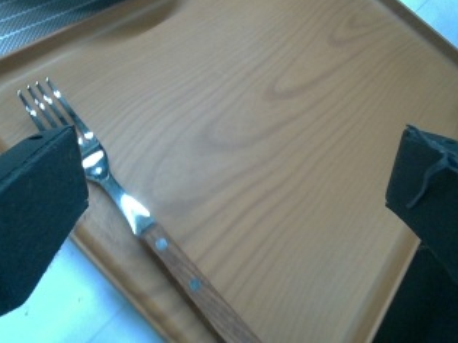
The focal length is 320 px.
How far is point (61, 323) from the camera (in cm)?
15.1
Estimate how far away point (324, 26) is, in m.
0.29
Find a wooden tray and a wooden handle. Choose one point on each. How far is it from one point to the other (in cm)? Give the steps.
Wooden tray: pixel (247, 96), depth: about 23.5 cm
Wooden handle: pixel (224, 321), depth: about 16.8 cm
Offset in the image plane: about 13.7 cm
Depth offset = 23.5 - 16.8 = 6.7 cm
Straight-line distance = sqrt(offset in the image plane^2 + depth offset^2) = sqrt(13.7^2 + 6.7^2) = 15.3 cm
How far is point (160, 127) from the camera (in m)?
0.20
